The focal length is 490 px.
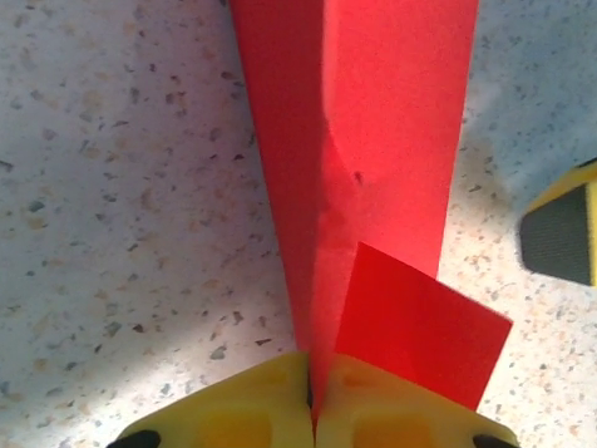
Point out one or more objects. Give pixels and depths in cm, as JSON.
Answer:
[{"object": "paper plane", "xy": [396, 88], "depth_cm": 14.4}]

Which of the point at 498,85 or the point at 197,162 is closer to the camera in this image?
the point at 197,162

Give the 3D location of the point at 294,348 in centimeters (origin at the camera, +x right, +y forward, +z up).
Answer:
(-0.1, 13.5, -3.4)

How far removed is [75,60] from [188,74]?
2.5 cm

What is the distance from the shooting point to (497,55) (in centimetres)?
16.2

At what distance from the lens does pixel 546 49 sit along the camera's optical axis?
0.569 feet

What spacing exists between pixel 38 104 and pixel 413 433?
96mm

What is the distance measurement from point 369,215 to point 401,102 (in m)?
0.036

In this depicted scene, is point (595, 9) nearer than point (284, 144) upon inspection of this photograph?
No

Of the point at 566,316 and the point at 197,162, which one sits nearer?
the point at 197,162

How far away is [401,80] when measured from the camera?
0.144 meters

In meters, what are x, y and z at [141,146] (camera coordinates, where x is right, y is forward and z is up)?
(-0.036, 0.113, 0.018)

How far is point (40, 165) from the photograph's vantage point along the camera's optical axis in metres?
0.104

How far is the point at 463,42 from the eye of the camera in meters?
0.154

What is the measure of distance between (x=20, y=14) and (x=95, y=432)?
0.303 feet

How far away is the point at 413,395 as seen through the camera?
0.073 m

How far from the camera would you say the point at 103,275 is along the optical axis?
11.1 cm

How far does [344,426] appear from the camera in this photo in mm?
66
